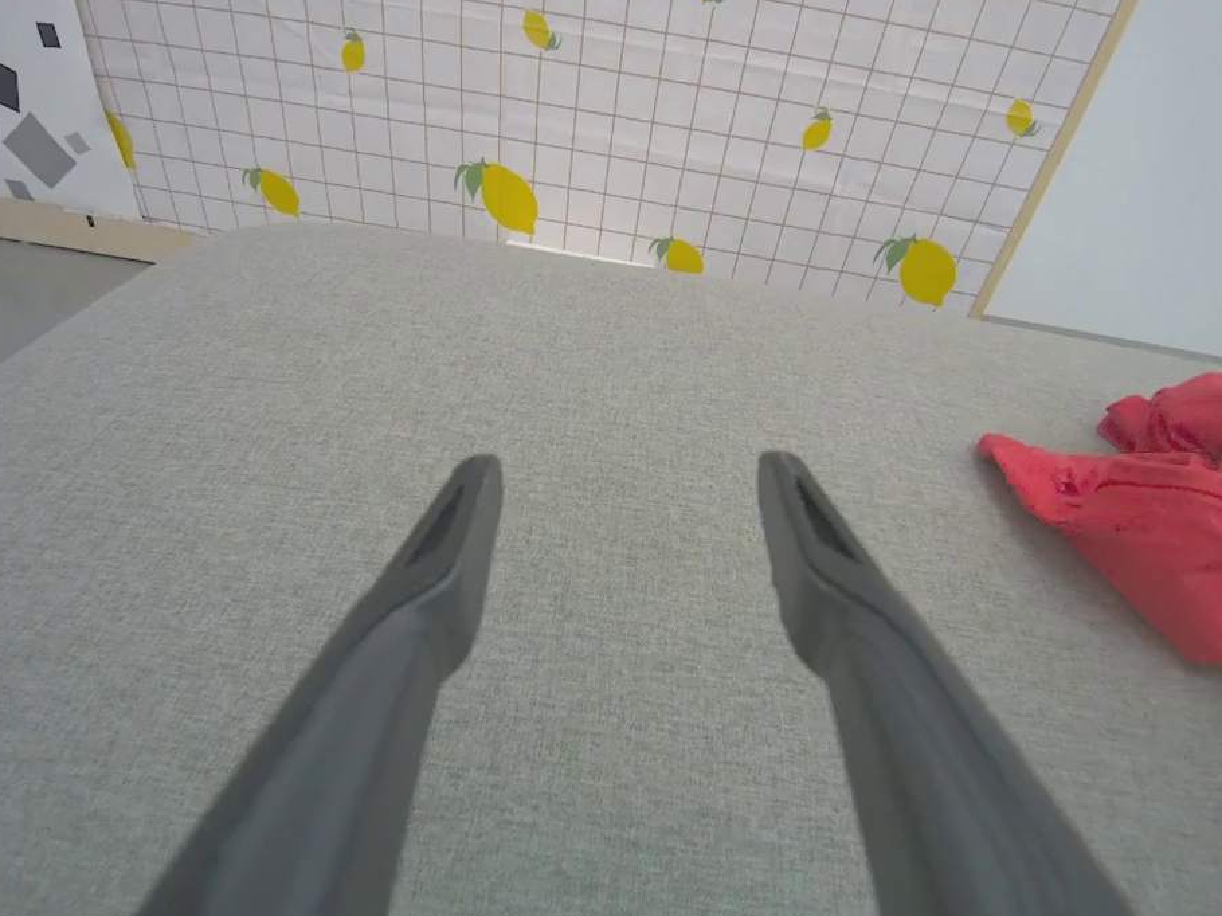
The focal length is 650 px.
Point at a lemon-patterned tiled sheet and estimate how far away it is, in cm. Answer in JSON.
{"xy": [774, 126], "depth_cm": 81.3}
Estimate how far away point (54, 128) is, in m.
0.90
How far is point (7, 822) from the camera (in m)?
0.15
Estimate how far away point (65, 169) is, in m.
0.94
